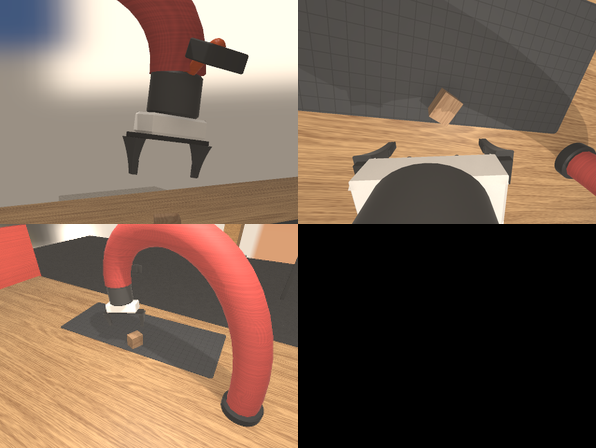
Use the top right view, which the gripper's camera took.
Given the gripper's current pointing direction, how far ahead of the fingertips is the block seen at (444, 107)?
About 4.4 cm, forward only.

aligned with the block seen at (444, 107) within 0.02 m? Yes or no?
No

